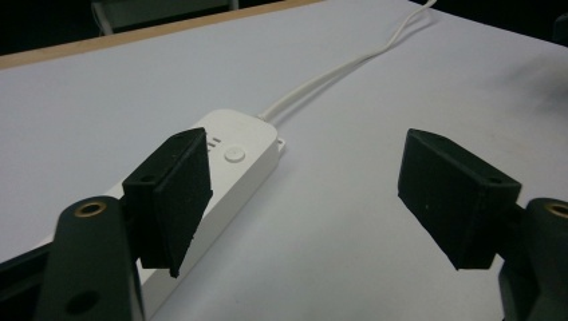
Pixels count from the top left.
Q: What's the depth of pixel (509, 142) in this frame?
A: Pixel (509, 142) sits about 286 millimetres away.
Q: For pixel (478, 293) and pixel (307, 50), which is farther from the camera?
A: Pixel (307, 50) is further.
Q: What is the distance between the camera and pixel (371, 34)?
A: Roughly 490 millimetres from the viewpoint.
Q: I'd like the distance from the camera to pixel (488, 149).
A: The depth is 277 millimetres.
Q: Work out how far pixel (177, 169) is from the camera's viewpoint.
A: The depth is 82 millimetres.
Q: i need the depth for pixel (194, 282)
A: Around 178 millimetres.
